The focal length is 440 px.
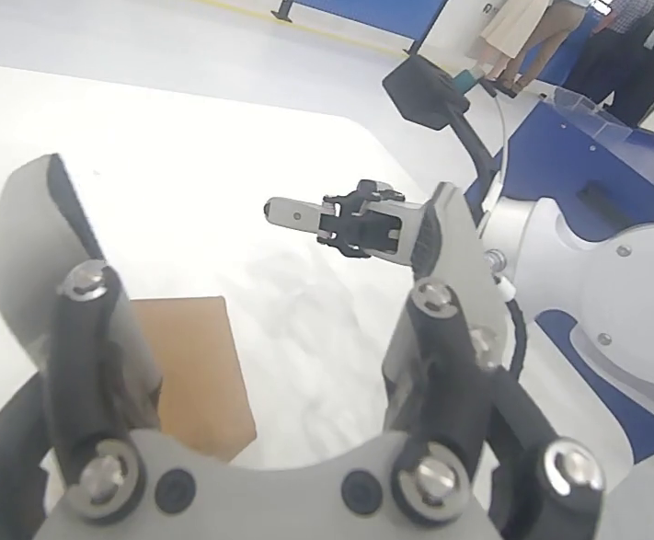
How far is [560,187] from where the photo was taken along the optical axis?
23.80 inches

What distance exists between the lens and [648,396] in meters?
0.250

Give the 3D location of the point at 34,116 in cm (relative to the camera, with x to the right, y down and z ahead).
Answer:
(-30.6, -15.6, 40.8)

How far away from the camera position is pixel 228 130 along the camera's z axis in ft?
1.840

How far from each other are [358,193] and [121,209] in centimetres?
22.2

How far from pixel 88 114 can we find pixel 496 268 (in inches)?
17.35

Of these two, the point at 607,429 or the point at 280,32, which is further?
the point at 280,32

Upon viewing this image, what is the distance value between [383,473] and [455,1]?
428.8 centimetres

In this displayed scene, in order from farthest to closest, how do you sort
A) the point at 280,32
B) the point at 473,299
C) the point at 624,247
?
the point at 280,32, the point at 624,247, the point at 473,299

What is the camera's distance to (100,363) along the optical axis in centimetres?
7.5

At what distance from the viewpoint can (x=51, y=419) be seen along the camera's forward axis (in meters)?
0.072

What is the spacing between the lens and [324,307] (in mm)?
431

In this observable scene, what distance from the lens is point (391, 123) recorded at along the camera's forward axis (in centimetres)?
261.6

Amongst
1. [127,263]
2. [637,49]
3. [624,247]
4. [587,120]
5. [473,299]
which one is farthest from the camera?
[637,49]

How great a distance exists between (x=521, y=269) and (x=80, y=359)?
23.8cm

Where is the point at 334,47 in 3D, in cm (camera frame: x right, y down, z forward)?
(7.3, -167.6, 314.7)

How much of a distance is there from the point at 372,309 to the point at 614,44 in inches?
190.88

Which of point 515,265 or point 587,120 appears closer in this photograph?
point 515,265

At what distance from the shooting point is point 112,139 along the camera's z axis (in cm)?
44.2

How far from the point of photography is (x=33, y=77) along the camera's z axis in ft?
1.454

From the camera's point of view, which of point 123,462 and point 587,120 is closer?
point 123,462

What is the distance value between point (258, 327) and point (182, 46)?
7.439 feet

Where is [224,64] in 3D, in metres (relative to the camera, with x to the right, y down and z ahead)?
(-0.545, -1.102, 2.208)
